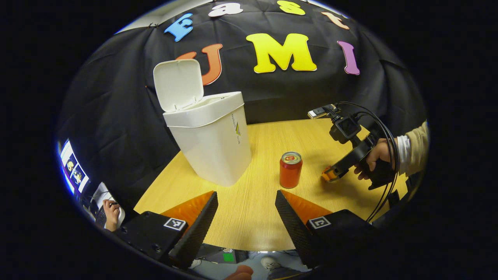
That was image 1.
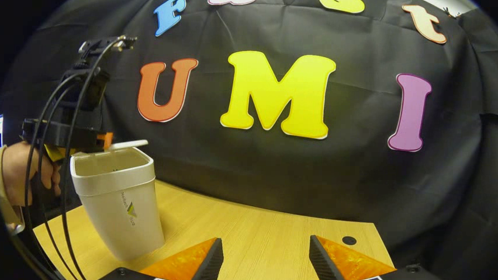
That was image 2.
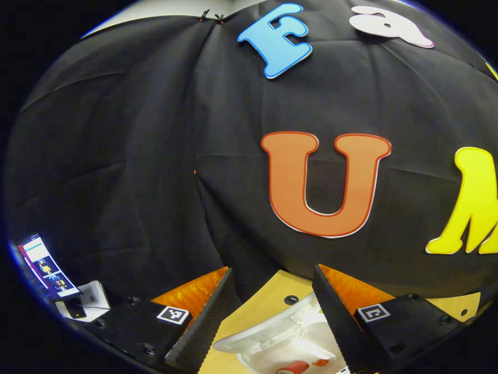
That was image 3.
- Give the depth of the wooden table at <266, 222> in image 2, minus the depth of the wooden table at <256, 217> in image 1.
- 32.7 cm
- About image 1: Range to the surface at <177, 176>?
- approx. 44.3 cm
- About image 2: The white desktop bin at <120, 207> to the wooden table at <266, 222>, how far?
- approx. 47.1 cm
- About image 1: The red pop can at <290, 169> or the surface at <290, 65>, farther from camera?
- the surface at <290, 65>
